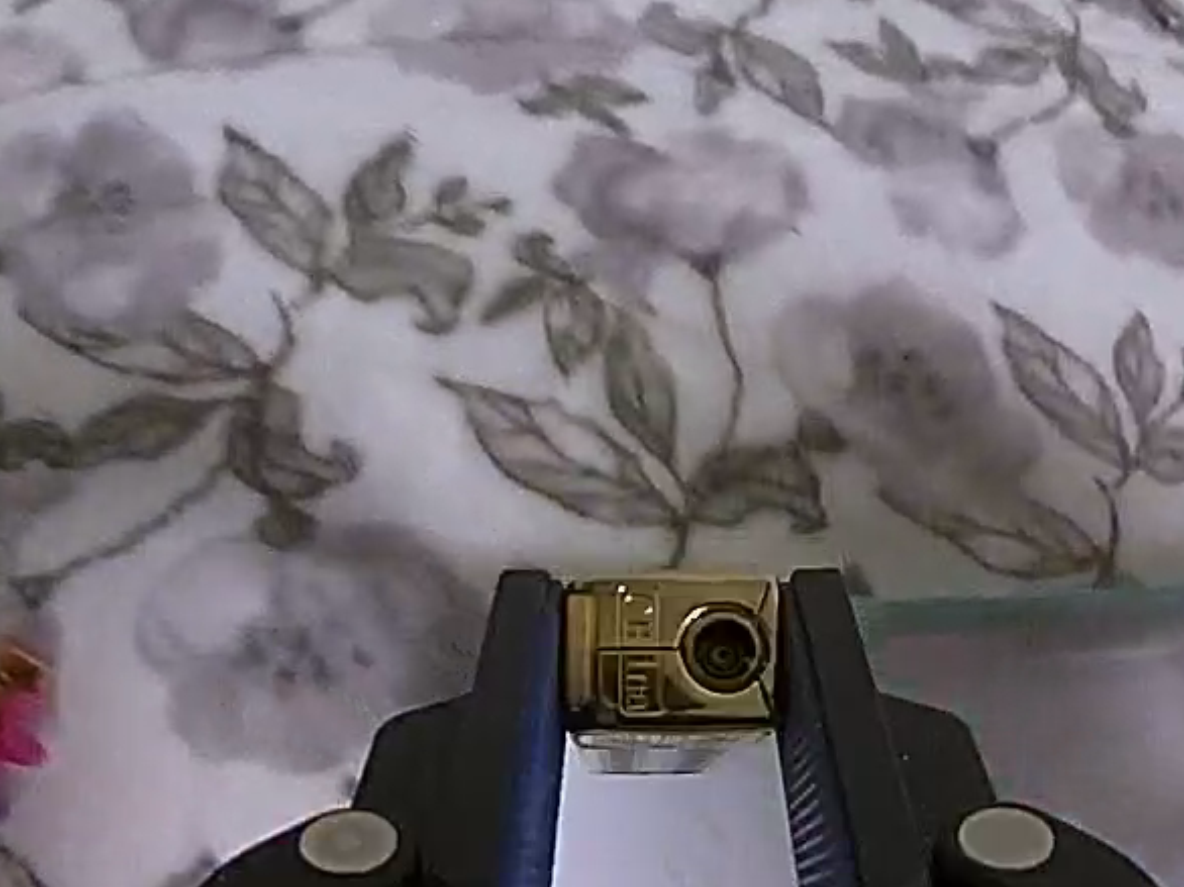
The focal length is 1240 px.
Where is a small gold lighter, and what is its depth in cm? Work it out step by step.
Position in the image: (665, 647)
Edges: (671, 572), (671, 736)
Span in the image = 736 - 572 = 164 px
True span ≈ 1.6 cm
Distance from the camera = focal length × true span / span in the image = 1240 × 1.6 / 164 = 12.1 cm
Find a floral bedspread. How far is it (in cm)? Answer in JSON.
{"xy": [296, 237], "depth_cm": 30.7}
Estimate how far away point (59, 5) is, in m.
0.344
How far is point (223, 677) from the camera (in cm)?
24.2
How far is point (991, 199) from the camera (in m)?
0.359
